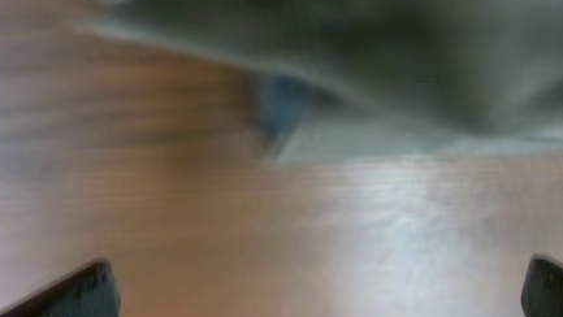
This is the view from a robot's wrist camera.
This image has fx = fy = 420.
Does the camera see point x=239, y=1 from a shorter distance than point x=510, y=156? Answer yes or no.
Yes.

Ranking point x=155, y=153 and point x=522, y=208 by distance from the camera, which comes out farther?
Point x=522, y=208.

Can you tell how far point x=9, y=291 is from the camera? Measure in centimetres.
13.2 centimeters.

